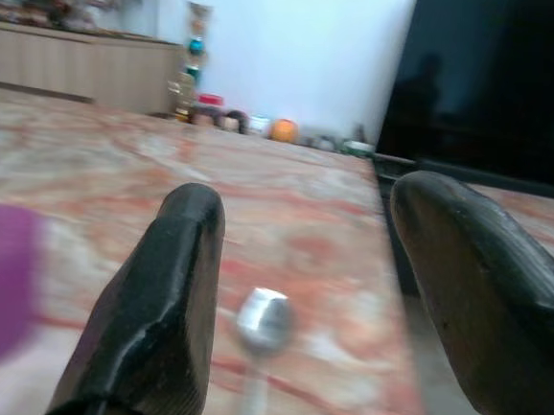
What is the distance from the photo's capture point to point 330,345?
0.29 meters

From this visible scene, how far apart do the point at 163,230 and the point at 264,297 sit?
0.793 feet

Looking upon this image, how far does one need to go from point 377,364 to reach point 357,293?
90mm

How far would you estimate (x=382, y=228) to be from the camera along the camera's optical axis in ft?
1.75

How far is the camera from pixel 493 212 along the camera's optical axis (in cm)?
7.3

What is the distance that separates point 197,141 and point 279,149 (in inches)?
7.04

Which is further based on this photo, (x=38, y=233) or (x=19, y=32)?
(x=19, y=32)

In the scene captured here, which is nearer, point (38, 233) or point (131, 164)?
point (38, 233)

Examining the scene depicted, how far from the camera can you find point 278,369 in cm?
26.3

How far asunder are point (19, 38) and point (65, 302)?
1.06 metres

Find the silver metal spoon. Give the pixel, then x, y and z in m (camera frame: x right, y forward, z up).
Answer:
(263, 317), at (-0.011, 0.286, -0.081)

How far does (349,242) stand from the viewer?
0.47 m

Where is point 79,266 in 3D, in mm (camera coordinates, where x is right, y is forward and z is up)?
(-171, 329, -51)

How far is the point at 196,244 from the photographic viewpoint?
0.07 metres

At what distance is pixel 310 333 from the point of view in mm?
303

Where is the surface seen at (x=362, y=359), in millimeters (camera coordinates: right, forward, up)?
(63, 286, -112)

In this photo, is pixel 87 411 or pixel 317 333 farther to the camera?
pixel 317 333

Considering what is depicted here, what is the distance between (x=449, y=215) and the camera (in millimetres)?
78
